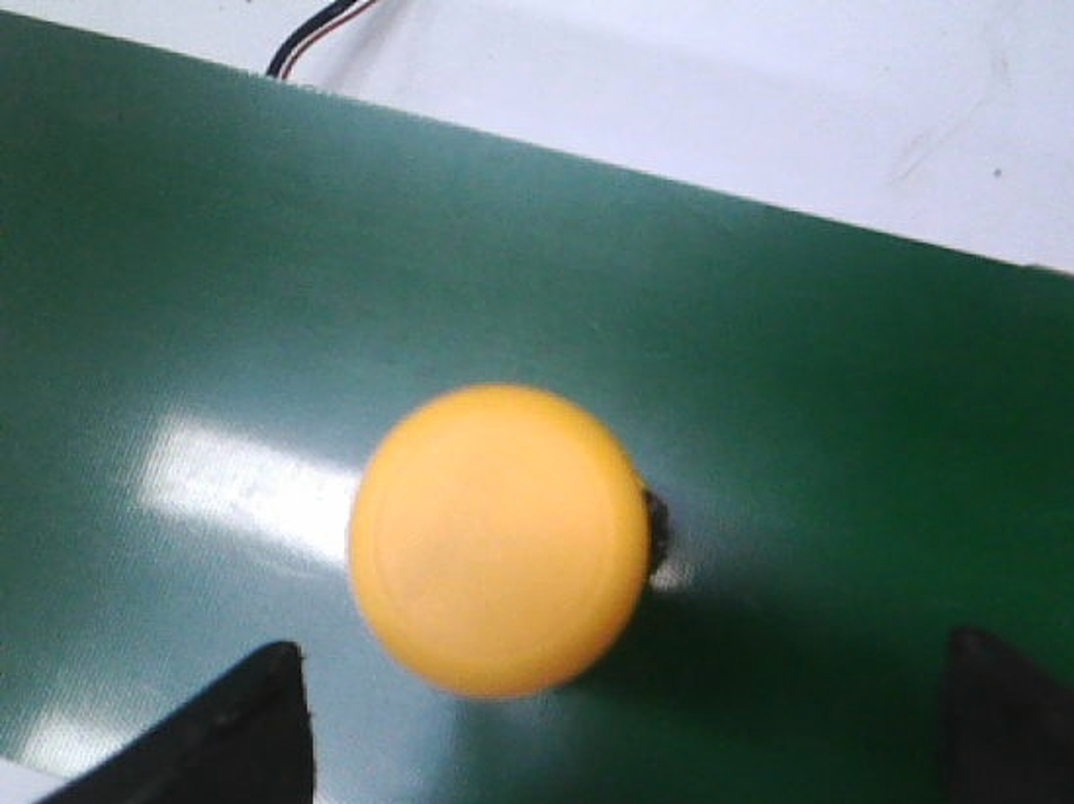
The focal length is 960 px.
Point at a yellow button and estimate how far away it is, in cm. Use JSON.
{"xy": [497, 538], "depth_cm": 10.9}
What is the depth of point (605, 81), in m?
0.289
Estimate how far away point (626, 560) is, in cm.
10.9
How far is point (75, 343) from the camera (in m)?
0.203
